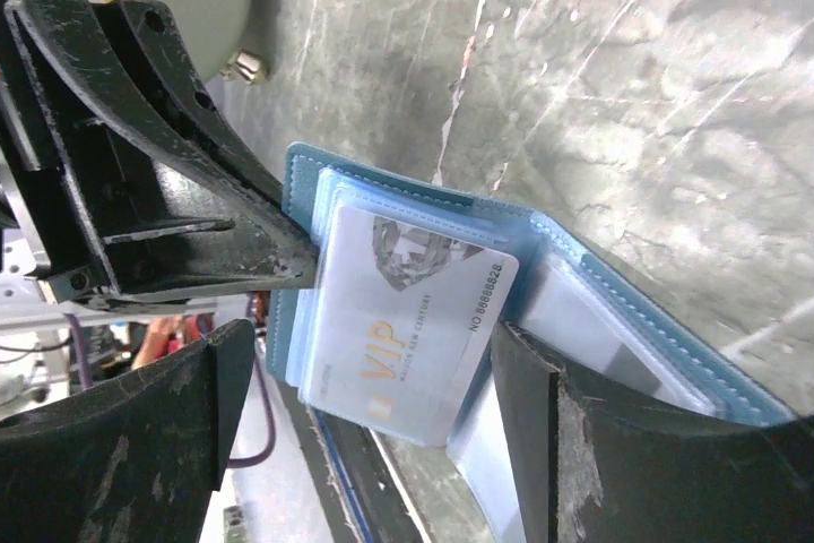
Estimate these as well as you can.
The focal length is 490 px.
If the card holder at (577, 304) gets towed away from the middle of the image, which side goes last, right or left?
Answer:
left
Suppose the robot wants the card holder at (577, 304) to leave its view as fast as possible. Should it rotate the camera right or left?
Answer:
left
